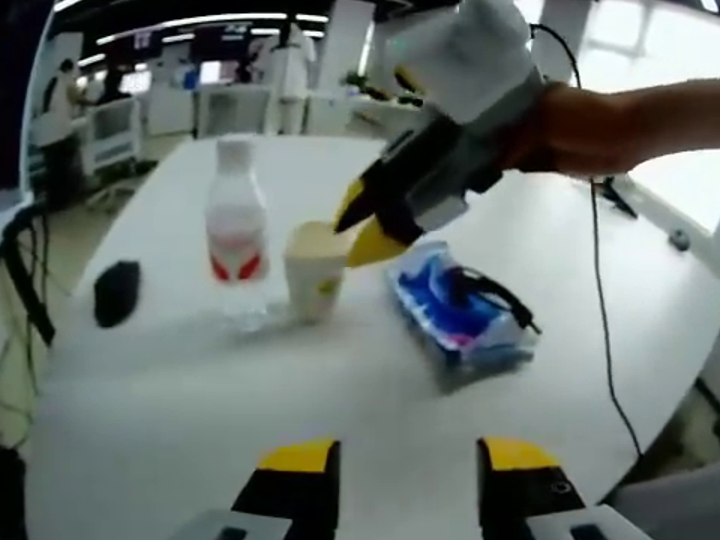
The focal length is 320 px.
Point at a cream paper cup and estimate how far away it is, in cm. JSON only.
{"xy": [314, 267], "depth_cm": 26.3}
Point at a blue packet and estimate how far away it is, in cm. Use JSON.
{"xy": [453, 303], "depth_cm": 34.1}
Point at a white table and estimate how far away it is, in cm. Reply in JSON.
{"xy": [204, 393], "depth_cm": 21.5}
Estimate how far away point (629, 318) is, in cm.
46.8
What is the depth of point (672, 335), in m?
0.469
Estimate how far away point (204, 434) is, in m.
0.190
